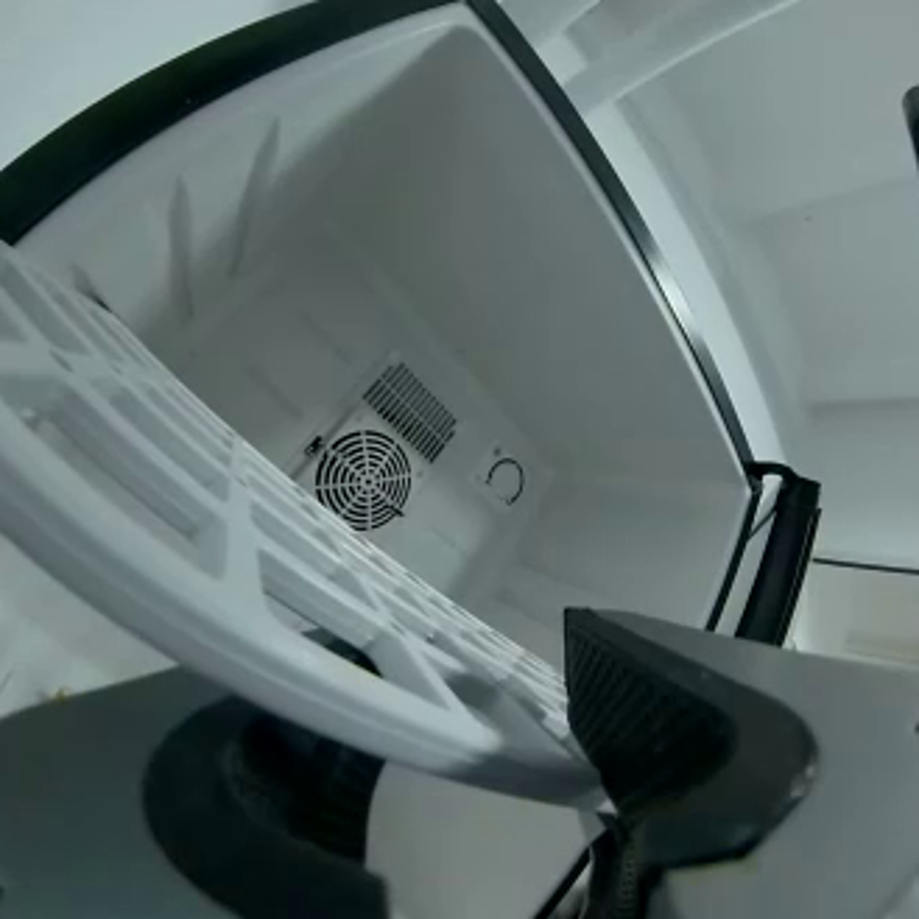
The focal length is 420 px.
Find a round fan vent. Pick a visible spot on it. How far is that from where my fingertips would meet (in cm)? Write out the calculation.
Where the fingertips would meet: at (499, 593), depth ≈ 11.0 cm
Round fan vent: at (364, 470), depth ≈ 33.2 cm
Ahead = object depth − fingertip depth = 33.2 − 11.0 = 22.2 cm
Right of the fingertips ≈ -9.3 cm
Down from the fingertips ≈ 0.3 cm
Total distance = √(ahead² + right² + down²) = √(22.2² + (-9.3)² + 0.3²) = 24.1 cm
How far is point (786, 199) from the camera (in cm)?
151.0
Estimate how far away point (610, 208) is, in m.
0.197
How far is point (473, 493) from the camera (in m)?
0.393
